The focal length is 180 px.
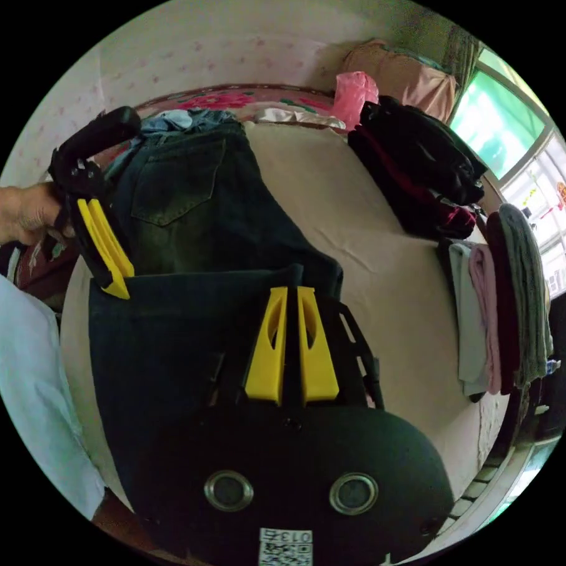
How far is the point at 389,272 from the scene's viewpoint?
0.935 ft

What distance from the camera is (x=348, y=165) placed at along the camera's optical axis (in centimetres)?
39.7

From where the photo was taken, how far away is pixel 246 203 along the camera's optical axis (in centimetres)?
25.0

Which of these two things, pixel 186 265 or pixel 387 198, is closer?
pixel 186 265

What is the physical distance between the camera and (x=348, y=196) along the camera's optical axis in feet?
1.13

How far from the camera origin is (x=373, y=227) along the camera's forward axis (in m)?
0.32

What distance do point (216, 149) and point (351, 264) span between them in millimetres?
343

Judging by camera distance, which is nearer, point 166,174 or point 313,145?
point 166,174

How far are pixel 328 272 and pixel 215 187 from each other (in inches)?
8.86

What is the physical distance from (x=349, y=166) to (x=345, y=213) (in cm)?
20.1

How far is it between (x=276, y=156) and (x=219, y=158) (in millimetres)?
155

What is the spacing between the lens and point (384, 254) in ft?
0.98

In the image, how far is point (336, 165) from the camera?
0.39 m

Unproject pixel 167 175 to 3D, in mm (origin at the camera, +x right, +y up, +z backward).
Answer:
(-219, 205, -256)

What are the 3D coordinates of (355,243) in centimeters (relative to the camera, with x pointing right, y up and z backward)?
(13.1, 7.3, -29.7)

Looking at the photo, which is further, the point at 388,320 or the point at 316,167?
the point at 316,167

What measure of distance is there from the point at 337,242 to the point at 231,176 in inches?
8.53

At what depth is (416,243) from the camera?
329 mm

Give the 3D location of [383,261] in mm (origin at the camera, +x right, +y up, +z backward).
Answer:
(186, 43, -292)

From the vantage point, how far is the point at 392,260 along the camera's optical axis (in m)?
0.30

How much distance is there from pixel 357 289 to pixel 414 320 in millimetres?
133
